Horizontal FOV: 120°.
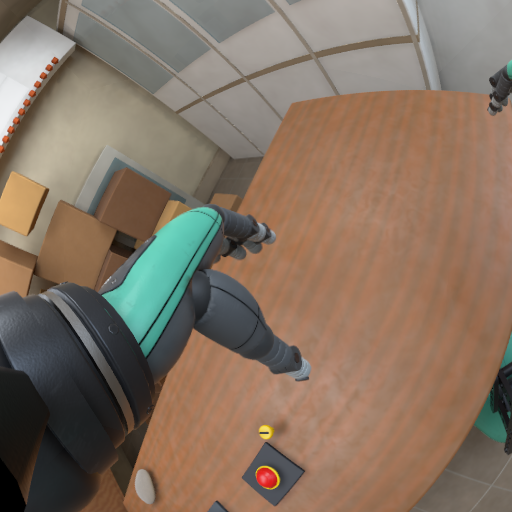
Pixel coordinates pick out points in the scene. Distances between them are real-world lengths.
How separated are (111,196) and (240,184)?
137.4 cm

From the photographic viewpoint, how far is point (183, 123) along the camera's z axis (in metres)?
2.397

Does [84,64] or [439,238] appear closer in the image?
[439,238]

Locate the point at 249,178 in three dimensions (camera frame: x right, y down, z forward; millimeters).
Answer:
(-68, -808, 2468)

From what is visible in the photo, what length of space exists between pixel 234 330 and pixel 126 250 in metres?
2.452

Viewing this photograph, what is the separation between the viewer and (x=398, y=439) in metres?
0.315

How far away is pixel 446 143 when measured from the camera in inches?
17.15

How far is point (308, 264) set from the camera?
0.589 meters

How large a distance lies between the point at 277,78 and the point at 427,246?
4.702ft

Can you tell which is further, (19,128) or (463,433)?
(19,128)

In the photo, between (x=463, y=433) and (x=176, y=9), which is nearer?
(x=463, y=433)

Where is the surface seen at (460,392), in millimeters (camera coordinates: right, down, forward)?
(367, 245, 281)

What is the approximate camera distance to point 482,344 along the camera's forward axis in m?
0.286

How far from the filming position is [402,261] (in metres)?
0.445

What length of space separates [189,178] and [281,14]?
2.092 m

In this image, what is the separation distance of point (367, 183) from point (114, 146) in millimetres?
2365

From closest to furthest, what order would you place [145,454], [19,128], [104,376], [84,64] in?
1. [104,376]
2. [145,454]
3. [19,128]
4. [84,64]

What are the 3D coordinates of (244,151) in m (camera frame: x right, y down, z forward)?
(-0.125, -1.139, 2.502)

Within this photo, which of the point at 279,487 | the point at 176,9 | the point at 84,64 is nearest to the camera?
the point at 279,487

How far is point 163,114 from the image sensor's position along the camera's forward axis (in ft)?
7.239

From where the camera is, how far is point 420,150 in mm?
480

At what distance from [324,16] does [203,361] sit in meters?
1.518

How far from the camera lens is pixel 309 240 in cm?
61.1
